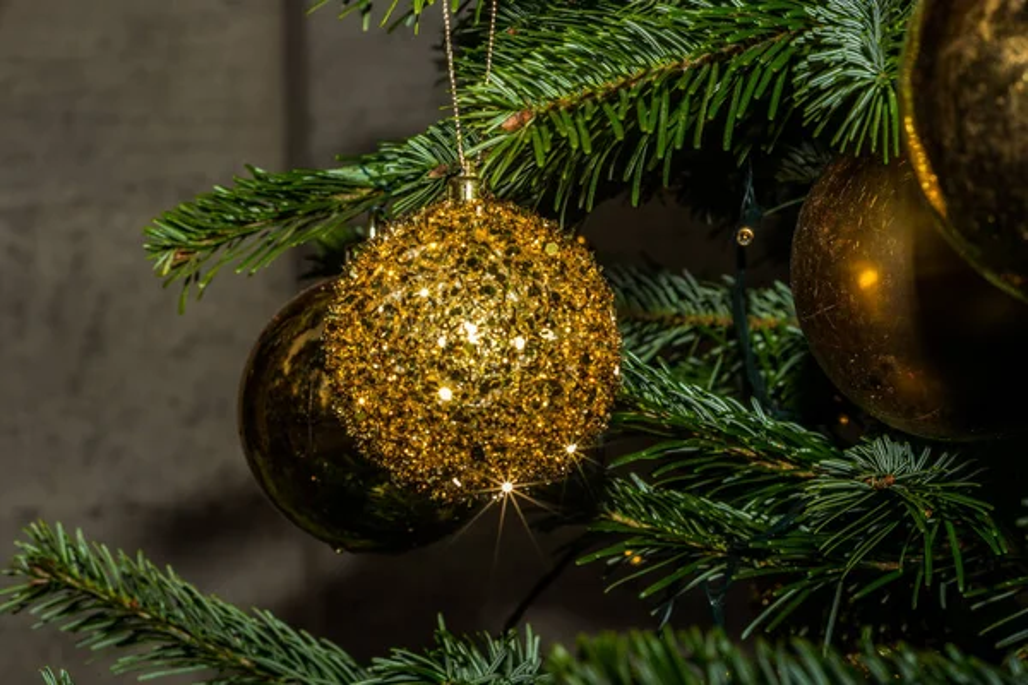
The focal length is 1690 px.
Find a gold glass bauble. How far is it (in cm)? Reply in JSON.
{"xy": [473, 346], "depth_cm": 43.3}
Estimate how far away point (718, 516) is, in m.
0.494
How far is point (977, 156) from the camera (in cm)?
31.4
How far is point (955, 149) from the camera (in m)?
0.317
